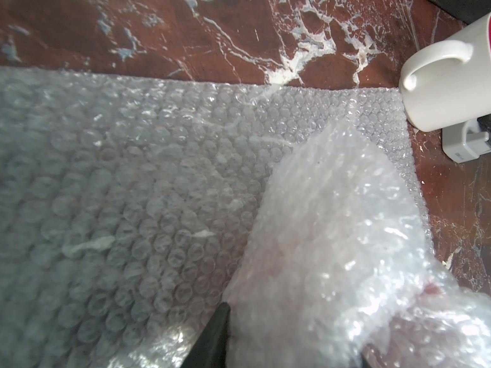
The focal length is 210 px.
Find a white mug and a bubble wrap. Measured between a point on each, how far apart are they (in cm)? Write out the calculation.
White mug: pixel (460, 78), depth ≈ 20.0 cm
Bubble wrap: pixel (119, 171), depth ≈ 11.3 cm
Offset across the image ≈ 27.3 cm
Depth offset = 20.0 - 11.3 = 8.7 cm
Straight-line distance = √(offset across the image² + depth offset²) = √(27.3² + 8.7²) = 28.7 cm
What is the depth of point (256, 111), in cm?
15.7
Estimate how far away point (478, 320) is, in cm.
8.4
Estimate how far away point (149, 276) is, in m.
0.115
